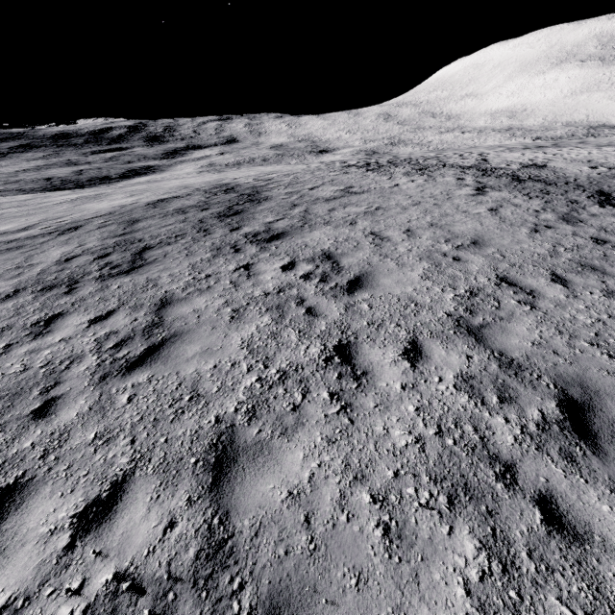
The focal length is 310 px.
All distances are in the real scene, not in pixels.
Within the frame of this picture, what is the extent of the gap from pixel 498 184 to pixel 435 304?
13.0 metres

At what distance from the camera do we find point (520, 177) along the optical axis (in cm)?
1655

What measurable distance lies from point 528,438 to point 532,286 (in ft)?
12.9

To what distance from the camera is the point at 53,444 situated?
11.7ft

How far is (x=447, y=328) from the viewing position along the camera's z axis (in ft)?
16.6

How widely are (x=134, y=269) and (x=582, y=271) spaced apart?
1058 cm

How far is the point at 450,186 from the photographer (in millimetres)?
15320

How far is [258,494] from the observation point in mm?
2949

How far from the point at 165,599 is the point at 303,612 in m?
1.05

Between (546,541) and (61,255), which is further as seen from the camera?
(61,255)

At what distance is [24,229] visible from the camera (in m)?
12.7

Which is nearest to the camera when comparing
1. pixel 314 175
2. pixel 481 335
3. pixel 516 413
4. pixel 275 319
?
pixel 516 413

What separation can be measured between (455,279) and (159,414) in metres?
6.01

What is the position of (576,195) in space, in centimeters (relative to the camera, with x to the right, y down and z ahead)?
(1071, -446, 1226)

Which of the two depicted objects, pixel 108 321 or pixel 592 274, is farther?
pixel 592 274

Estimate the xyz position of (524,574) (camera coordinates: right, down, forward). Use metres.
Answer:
(1.65, 2.03, 2.34)

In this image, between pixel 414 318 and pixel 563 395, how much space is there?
222 centimetres

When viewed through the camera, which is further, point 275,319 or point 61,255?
point 61,255

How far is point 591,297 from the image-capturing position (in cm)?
564

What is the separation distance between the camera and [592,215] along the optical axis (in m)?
9.86

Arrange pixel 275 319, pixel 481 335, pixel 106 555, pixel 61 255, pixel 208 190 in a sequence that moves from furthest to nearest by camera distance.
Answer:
pixel 208 190
pixel 61 255
pixel 275 319
pixel 481 335
pixel 106 555

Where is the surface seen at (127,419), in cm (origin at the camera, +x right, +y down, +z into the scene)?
(-224, 139, 383)

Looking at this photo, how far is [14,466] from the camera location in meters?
3.37
